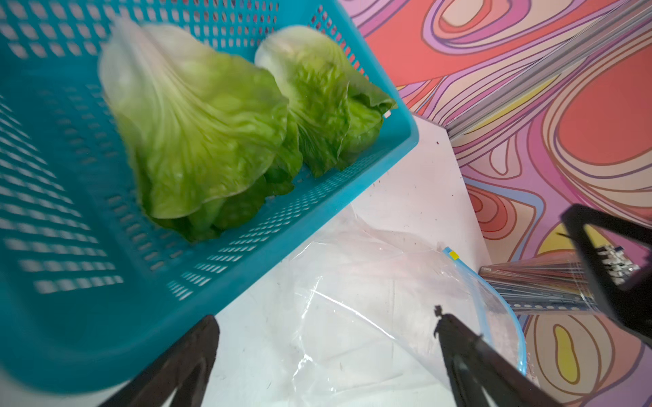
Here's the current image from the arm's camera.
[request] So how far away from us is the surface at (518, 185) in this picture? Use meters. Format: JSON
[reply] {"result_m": 0.525}
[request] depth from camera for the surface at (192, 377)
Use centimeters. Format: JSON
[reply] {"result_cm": 8.1}
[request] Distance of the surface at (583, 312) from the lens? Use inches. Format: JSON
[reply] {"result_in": 13.5}
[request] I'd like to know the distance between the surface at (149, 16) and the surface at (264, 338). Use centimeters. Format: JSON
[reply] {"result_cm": 30.6}
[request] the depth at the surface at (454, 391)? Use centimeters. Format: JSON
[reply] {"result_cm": 8.6}
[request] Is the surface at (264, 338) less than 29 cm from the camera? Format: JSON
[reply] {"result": true}
